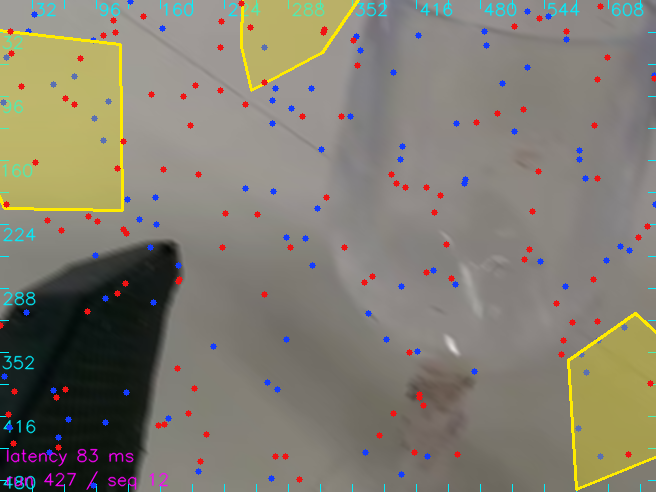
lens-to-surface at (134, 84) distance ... 0.51 metres
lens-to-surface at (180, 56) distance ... 0.56 metres
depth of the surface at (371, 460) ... 0.28 metres
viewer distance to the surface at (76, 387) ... 0.07 metres
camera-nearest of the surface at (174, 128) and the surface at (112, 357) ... the surface at (112, 357)
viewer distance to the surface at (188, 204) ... 0.40 metres
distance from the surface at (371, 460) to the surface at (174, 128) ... 0.26 metres
